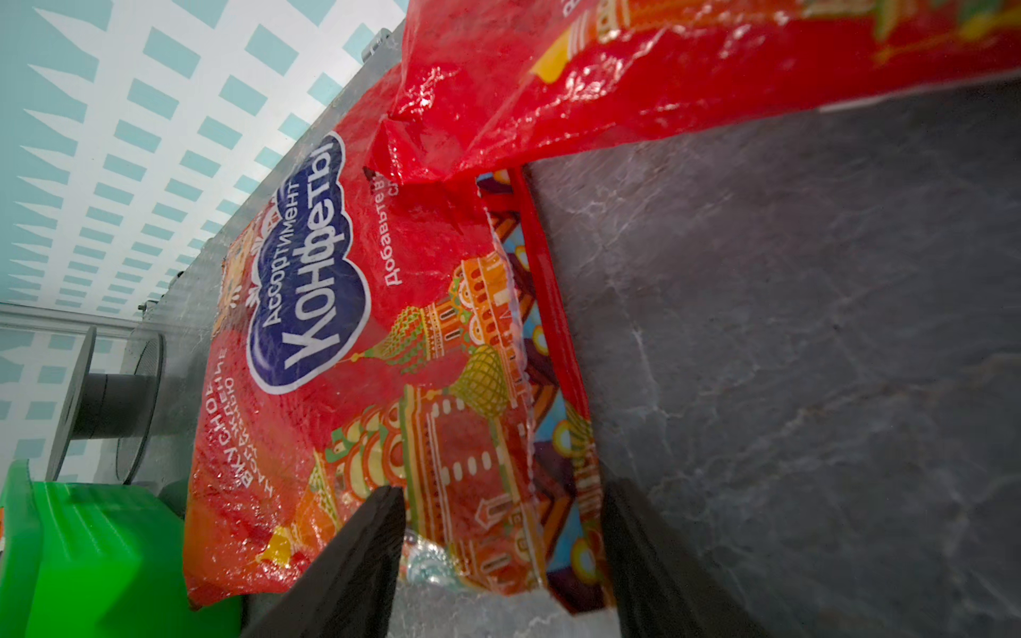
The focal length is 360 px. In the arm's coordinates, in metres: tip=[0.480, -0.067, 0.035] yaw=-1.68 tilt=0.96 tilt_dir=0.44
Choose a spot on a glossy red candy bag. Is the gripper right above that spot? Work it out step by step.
Glossy red candy bag: at (388, 370)
Spot straight below the gripper: (505, 514)
Offset right in the image ≈ -0.043 m
Offset up in the image ≈ 0.037 m
Image right, in the arm's axes = (cos(yaw), sin(yaw)) = (cos(-1.68), sin(-1.68)) = (-0.109, -0.994)
Image up, in the arm's axes = (-sin(yaw), cos(yaw)) = (0.994, -0.109)
Move = offset right · image right + offset up · image up = -0.043 · (-0.109, -0.994) + 0.037 · (0.994, -0.109) = (0.041, 0.039) m
Target = tip + move = (0.480, -0.067) + (0.041, 0.039) = (0.521, -0.028) m
Distance to move = √(0.041² + 0.039²) = 0.057 m
Lined up (within 0.02 m)? 0.057 ≥ 0.02, so no
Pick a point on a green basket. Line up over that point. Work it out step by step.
Green basket: at (93, 541)
Spot straight below the gripper: (505, 514)
Offset right in the image ≈ -0.237 m
Offset up in the image ≈ -0.033 m
Image right, in the arm's axes = (cos(yaw), sin(yaw)) = (cos(-1.68), sin(-1.68)) = (-0.109, -0.994)
Image up, in the arm's axes = (-sin(yaw), cos(yaw)) = (0.994, -0.109)
Move = offset right · image right + offset up · image up = -0.237 · (-0.109, -0.994) + (-0.033) · (0.994, -0.109) = (-0.007, 0.239) m
Target = tip + move = (0.480, -0.067) + (-0.007, 0.239) = (0.473, 0.172) m
Distance to move = √((-0.007)² + 0.239²) = 0.239 m
Lined up to begin with (within 0.02 m)? 0.239 ≥ 0.02, so no
